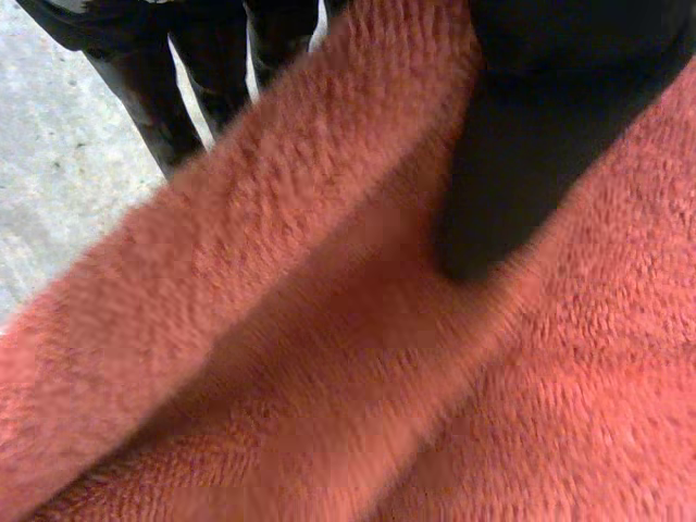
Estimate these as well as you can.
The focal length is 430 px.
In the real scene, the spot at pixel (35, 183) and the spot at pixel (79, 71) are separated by 0.16 m, point to point.
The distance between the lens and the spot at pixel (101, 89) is 0.57 m.
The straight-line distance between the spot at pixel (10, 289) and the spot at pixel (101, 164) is 0.19 m.
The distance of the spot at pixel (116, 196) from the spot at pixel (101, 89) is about 0.14 m.
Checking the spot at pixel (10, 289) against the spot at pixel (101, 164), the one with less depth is the spot at pixel (10, 289).
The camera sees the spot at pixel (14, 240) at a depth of 0.50 m.
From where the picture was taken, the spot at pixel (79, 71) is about 0.55 m away.
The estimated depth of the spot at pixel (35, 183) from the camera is 0.51 m.
